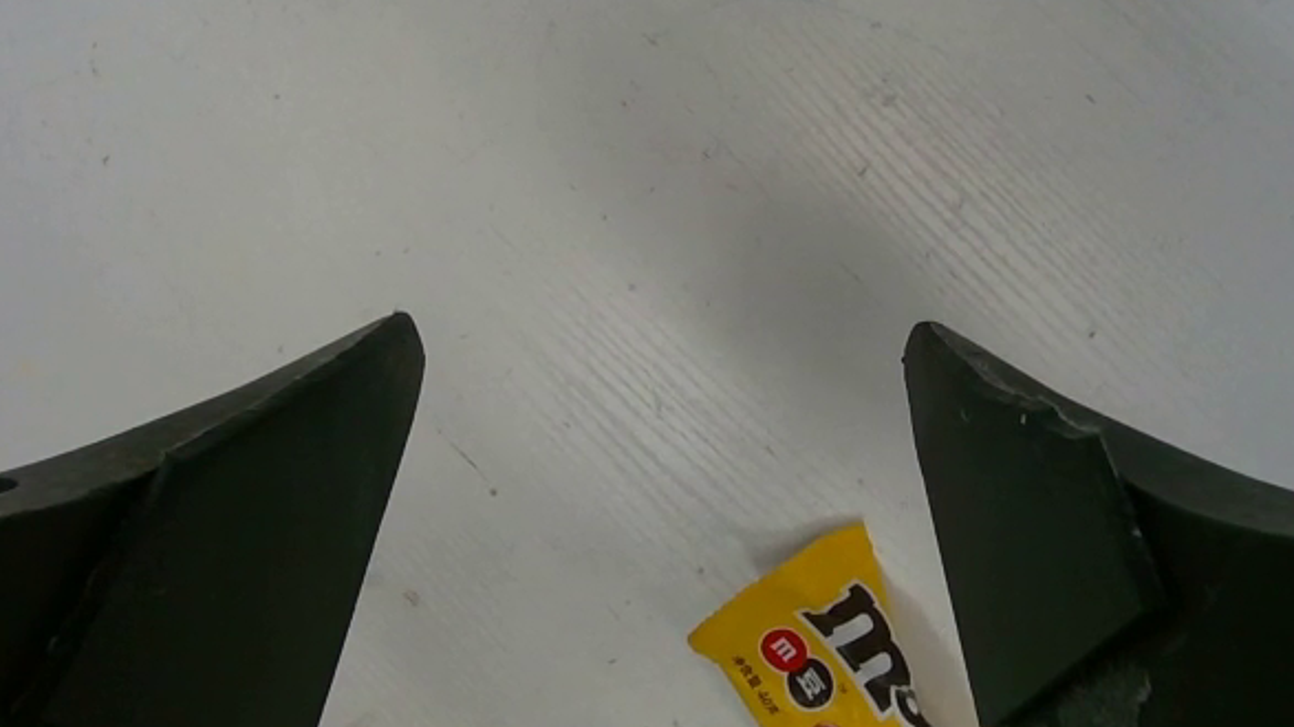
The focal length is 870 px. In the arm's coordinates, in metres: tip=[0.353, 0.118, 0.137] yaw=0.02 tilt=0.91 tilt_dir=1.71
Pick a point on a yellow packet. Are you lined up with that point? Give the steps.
Yellow packet: pixel (812, 659)
Going straight down, the gripper lands at: (737, 304)
Offset right in the picture ~ 0.025 m
Offset up in the picture ~ -0.093 m
Picture right, in the arm's axes = (cos(yaw), sin(yaw)) = (cos(0.02), sin(0.02)) = (1.000, 0.020)
Picture up, in the arm's axes = (-sin(yaw), cos(yaw)) = (-0.020, 1.000)
Move = offset right * picture right + offset up * picture up = 0.025 * (1.000, 0.020) + (-0.093) * (-0.020, 1.000) = (0.027, -0.092) m
Target = tip + move = (0.353, 0.118) + (0.027, -0.092) = (0.380, 0.026) m
Distance to move = sqrt(0.027**2 + (-0.092)**2) = 0.096 m
Lined up (within 0.02 m)? 0.096 >= 0.02, so no
